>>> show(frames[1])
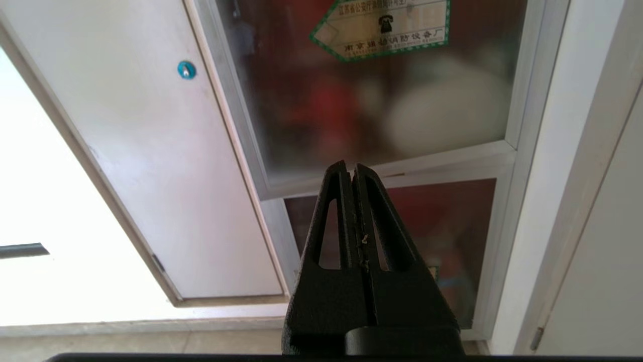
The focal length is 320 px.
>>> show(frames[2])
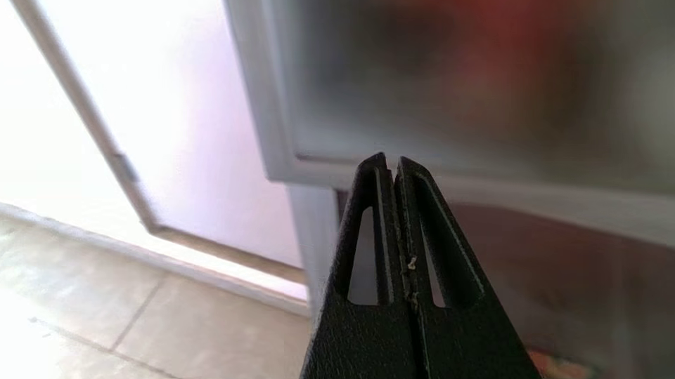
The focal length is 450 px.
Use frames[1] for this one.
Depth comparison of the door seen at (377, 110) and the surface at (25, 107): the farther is the surface at (25, 107).
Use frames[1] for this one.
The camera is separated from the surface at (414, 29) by 0.601 m.
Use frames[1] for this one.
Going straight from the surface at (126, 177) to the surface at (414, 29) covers 1.045 m.
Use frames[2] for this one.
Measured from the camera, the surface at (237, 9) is 0.309 m away.
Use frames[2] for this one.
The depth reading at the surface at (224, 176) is 1.061 m.
